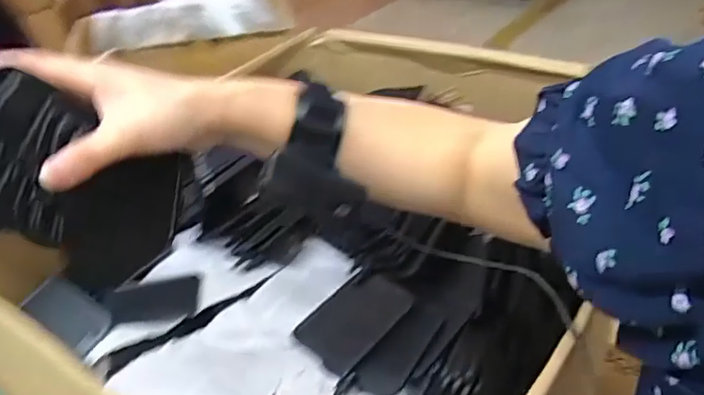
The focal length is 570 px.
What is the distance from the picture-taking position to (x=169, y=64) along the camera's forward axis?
1503 millimetres

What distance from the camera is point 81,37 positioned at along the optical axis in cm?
170.0

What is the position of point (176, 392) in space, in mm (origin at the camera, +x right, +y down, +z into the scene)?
(-150, 165, 483)

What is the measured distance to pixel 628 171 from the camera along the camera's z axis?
0.803ft

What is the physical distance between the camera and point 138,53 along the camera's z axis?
58.60 inches

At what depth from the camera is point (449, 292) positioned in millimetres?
529

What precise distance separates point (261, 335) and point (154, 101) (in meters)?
0.27

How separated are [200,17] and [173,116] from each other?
1570mm

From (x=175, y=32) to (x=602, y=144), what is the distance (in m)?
1.74

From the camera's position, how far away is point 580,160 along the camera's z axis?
10.56 inches

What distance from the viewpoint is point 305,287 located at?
1.886 ft

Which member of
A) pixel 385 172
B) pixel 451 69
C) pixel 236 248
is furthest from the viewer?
pixel 451 69

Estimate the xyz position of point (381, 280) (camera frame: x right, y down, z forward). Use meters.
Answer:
(0.027, 0.079, 0.545)

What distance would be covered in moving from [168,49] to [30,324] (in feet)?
4.02

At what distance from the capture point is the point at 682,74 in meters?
0.23

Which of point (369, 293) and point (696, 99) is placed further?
point (369, 293)

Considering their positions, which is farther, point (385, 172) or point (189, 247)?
point (189, 247)

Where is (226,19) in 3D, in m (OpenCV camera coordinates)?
(-0.423, -0.597, 1.870)

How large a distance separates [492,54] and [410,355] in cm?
39.6

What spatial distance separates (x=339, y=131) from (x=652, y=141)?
20.5 cm

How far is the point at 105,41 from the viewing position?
5.569 feet

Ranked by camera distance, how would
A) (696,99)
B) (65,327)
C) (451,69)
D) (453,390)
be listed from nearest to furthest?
(696,99) < (453,390) < (65,327) < (451,69)

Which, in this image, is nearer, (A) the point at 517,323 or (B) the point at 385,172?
(B) the point at 385,172
